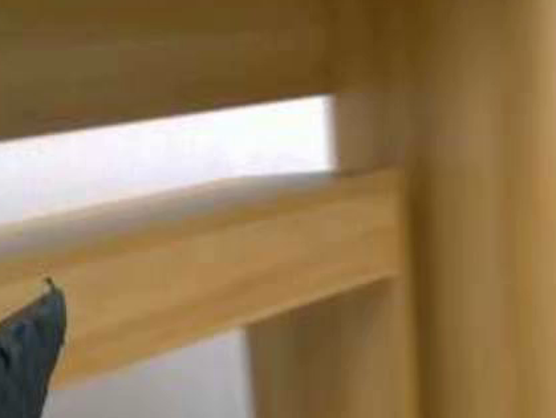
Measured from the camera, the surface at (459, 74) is 0.704 meters away.
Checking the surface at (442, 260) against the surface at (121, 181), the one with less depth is the surface at (442, 260).
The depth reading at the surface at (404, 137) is 0.782 meters.
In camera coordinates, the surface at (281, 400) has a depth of 0.928 meters.
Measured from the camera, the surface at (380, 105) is 0.812 meters away.
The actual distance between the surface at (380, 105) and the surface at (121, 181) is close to 0.440 meters.
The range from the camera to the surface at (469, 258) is 0.717 meters.
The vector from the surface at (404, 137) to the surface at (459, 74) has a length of 0.099 meters.
